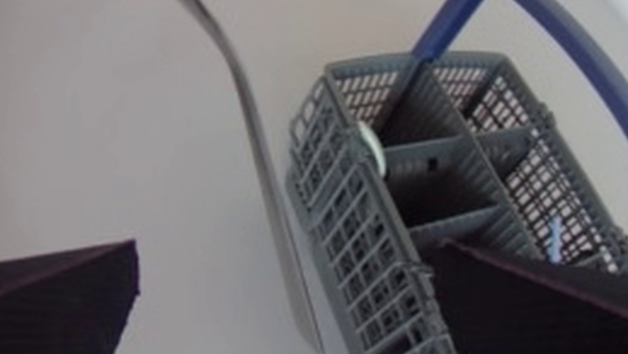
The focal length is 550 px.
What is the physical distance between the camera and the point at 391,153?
30.7cm

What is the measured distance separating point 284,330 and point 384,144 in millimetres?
147

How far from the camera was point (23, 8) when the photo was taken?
432mm

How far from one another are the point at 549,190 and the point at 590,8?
0.52m

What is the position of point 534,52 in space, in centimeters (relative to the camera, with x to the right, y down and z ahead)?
(26.3, -14.2, 60.6)

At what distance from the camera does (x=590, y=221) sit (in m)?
0.31

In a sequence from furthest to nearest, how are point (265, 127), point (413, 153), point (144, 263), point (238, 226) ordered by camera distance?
1. point (265, 127)
2. point (238, 226)
3. point (144, 263)
4. point (413, 153)

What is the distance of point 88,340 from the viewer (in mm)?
89

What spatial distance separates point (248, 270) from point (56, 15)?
28.5 cm

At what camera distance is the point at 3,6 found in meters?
0.43

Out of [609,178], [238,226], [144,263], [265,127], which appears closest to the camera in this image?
[144,263]

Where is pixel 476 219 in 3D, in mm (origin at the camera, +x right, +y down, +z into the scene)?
(90, 25, 297)

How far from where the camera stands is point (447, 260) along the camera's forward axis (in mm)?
111

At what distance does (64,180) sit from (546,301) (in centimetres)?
35.2

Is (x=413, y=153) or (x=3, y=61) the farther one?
(x=3, y=61)

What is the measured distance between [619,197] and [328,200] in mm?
345

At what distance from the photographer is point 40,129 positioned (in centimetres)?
37.2

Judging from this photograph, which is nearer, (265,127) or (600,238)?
(600,238)

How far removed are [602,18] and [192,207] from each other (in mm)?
674

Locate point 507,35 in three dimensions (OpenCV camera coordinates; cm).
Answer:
(23.2, -16.4, 61.1)

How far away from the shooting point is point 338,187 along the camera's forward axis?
0.33 m

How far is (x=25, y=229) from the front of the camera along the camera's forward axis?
1.079 feet

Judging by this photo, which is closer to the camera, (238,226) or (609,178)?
(238,226)
